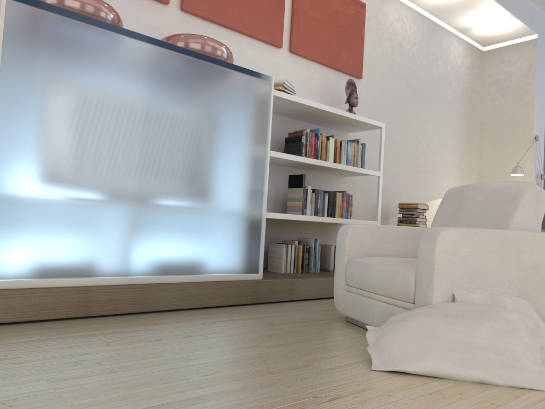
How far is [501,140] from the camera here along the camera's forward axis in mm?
6422

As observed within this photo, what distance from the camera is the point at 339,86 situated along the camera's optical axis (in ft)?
15.5

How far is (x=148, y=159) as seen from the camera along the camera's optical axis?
267 cm

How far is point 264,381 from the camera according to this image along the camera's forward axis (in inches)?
63.7

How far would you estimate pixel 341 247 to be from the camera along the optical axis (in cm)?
282

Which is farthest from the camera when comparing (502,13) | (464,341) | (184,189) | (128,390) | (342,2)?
(502,13)

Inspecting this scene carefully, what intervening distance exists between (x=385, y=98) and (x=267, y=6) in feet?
5.93

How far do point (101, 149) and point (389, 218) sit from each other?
358 centimetres

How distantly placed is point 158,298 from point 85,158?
864 mm

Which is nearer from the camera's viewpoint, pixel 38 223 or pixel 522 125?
pixel 38 223

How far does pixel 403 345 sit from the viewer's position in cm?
184

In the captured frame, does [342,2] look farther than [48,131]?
Yes

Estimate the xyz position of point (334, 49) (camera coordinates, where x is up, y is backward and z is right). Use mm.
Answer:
(1513, -4619, 607)

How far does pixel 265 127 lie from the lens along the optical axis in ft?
10.6

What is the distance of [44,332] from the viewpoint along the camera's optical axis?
2.09 meters

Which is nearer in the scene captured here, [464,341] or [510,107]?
[464,341]

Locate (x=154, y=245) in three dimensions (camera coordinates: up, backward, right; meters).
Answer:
(-0.23, -2.69, -0.67)

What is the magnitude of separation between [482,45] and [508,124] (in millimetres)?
1208

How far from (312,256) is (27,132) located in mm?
2350

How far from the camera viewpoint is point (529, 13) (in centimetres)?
600

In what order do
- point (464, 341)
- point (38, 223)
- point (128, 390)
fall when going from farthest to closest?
point (38, 223), point (464, 341), point (128, 390)

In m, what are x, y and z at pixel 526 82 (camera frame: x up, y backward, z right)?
(1.60, -6.23, 3.35)

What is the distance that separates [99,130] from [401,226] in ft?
6.05
